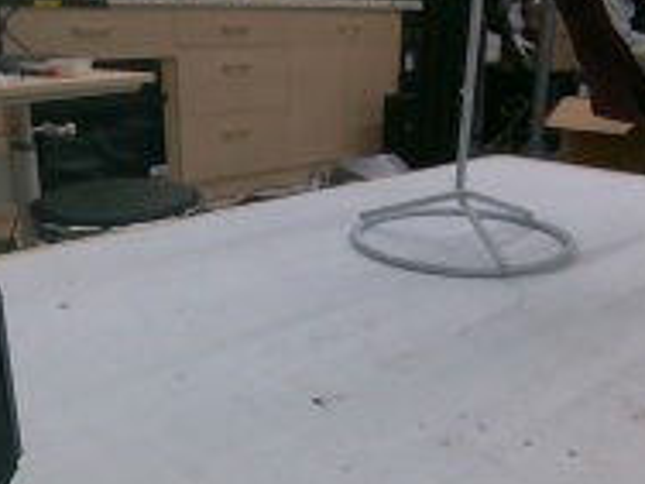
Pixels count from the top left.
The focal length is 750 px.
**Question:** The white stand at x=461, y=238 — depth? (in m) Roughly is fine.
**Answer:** roughly 0.48 meters

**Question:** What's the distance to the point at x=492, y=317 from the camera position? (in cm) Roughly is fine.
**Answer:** roughly 36 centimeters

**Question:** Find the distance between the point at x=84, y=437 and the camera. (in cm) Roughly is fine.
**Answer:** roughly 25 centimeters

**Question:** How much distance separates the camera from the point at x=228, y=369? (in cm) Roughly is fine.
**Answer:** roughly 30 centimeters

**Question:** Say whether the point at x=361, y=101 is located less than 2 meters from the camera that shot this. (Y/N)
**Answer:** N

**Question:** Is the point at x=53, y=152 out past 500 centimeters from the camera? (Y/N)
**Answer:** N

